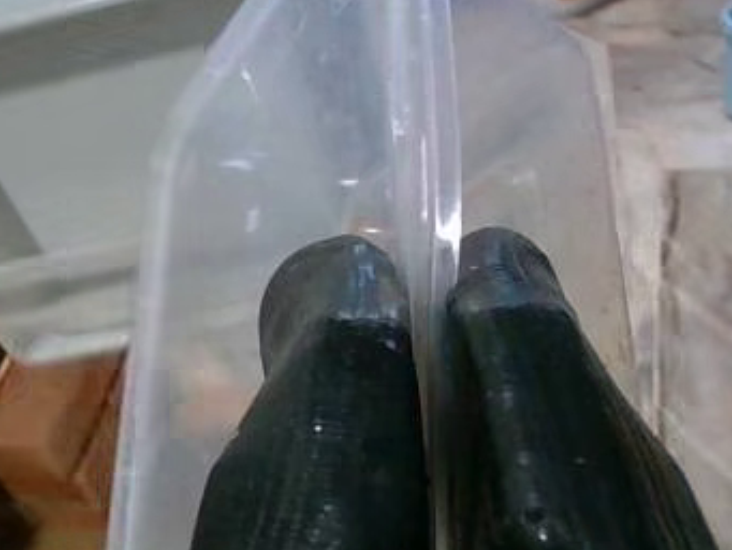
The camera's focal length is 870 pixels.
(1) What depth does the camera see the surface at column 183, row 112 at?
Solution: It's about 14.5 centimeters away.
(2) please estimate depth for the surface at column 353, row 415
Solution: About 6.6 centimeters from the camera.
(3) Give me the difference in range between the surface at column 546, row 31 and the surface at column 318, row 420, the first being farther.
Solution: 9.1 centimeters.
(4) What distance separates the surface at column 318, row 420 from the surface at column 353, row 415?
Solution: 0.3 centimeters
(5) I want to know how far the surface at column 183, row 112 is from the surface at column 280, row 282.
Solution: Best guess: 6.6 centimeters.
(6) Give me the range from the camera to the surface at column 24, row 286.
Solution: Maybe 79.3 centimeters.
